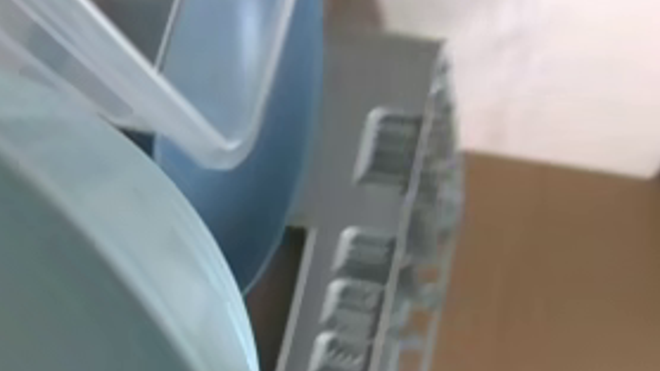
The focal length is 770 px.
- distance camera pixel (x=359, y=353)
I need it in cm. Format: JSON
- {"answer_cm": 56.1}
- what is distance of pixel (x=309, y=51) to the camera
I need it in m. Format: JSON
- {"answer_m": 0.456}
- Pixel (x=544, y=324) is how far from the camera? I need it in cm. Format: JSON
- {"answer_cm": 115.9}
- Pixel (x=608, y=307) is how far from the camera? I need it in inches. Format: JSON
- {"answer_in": 45.2}
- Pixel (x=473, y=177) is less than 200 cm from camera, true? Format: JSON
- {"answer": true}
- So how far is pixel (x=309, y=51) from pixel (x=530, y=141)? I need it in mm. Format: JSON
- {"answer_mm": 770}
